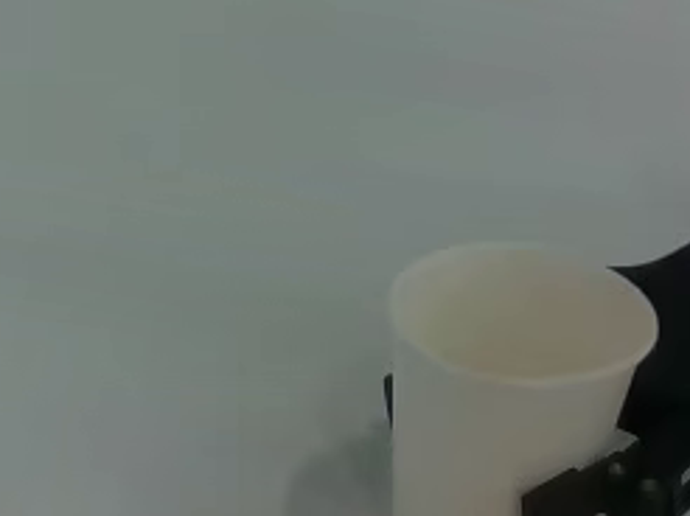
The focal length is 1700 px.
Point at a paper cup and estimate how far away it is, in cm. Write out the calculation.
Location: (506, 413)
Edge pixels: (391, 417), (615, 417)
Size in pixels = 615 − 391 = 224 px
Physical size ≈ 5.9 cm
Distance = focal length × physical size / size in pixels = 1700 × 5.9 / 224 = 44.8 cm
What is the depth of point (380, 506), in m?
0.509
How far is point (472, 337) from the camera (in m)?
0.475
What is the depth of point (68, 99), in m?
0.728
